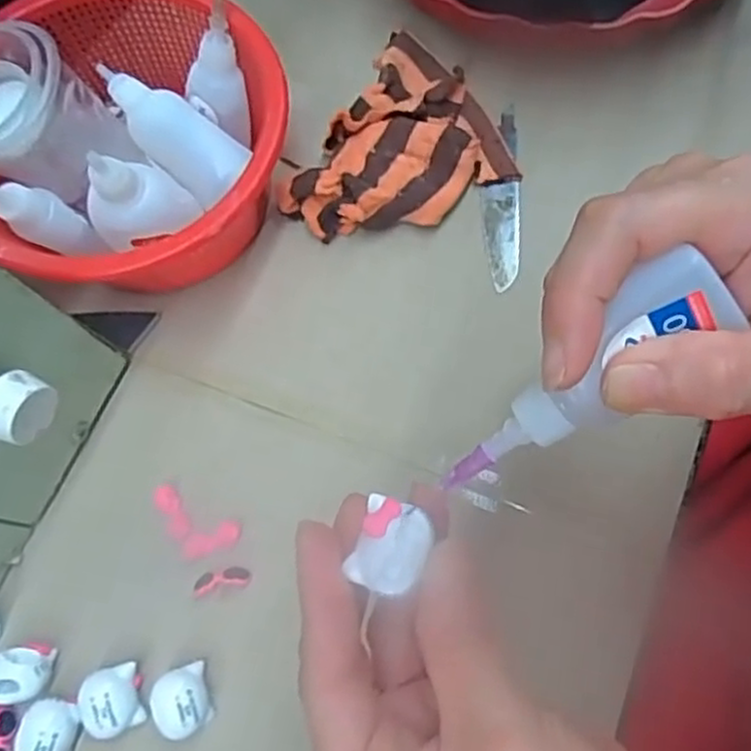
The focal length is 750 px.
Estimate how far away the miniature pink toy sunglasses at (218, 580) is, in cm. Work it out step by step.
Opposite edges: (193, 588), (251, 574)
Real size ≈ 2.6 cm
Size in the image = √((251 − 193)² + (588 − 574)²) = 60 px
Distance = focal length × real size ÷ size in the image = 750 × 2.6 ÷ 60 = 32.5 cm
